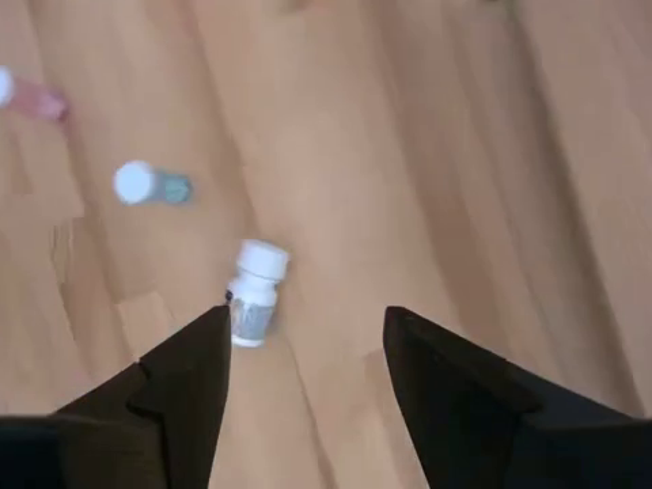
The small white-capped bottle near (264, 260), relative to the gripper: left side or right side? Tell me briefly.
Left, I think.
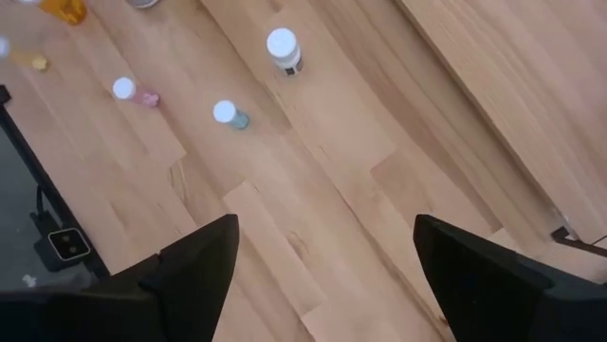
The white-capped bottle near (283, 47), relative to the gripper: left side or right side? Tell me briefly.
Left, I think.
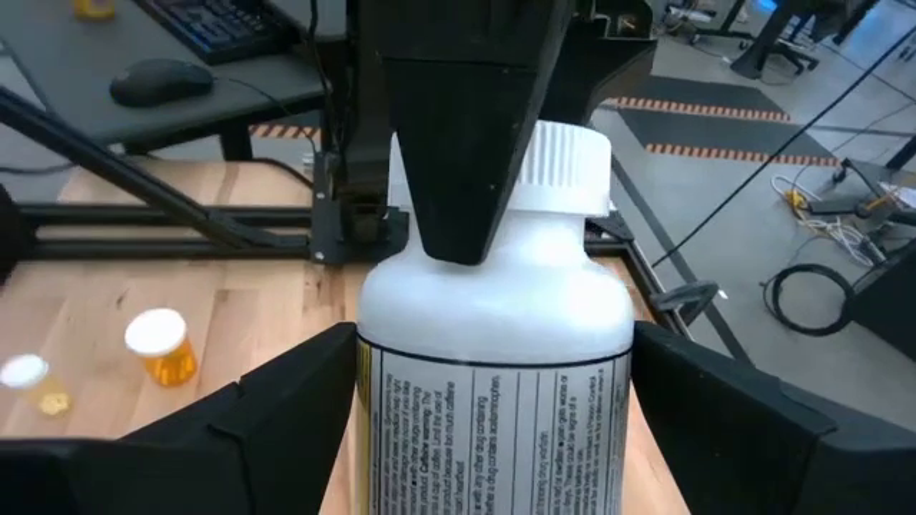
The white cap near (158, 329), relative to the gripper: left side or right side? Tell me briefly.
Left, I think.
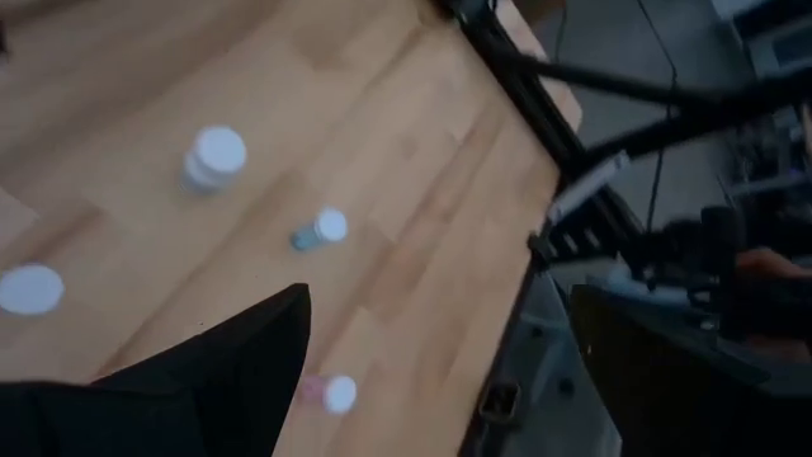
The white bottle near (216, 158), relative to the gripper: left side or right side? Tell me briefly.
Left, I think.
